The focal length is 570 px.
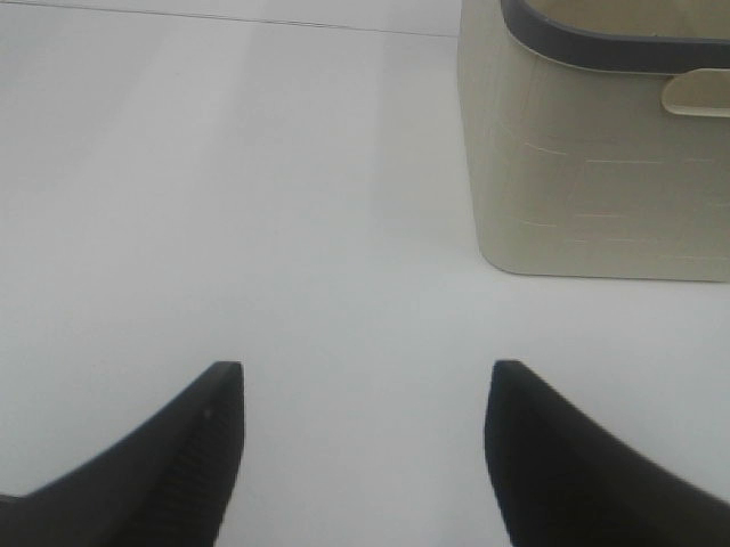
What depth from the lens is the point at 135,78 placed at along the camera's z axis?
61.8cm

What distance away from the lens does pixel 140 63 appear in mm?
635

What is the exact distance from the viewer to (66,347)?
416mm

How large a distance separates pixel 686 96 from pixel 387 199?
0.25 metres

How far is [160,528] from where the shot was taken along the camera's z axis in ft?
0.24

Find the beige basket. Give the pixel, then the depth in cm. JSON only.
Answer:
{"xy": [594, 170], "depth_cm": 36.4}

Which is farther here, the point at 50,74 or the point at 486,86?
the point at 50,74

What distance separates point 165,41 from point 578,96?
51.4 centimetres

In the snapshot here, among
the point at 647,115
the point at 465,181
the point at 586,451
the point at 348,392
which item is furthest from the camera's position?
the point at 465,181

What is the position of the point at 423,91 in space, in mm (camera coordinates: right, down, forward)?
(63, -174, 612)

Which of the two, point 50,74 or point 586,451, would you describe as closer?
point 586,451

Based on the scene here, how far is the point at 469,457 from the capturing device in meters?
0.37

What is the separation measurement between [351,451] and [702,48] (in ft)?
0.99

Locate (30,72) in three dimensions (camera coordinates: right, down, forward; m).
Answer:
(-0.361, -0.196, 0.622)

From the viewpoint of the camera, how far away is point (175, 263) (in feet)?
1.52

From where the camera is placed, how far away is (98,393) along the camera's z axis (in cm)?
39.3

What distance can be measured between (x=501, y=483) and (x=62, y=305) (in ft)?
1.36

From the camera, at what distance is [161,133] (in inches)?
22.07
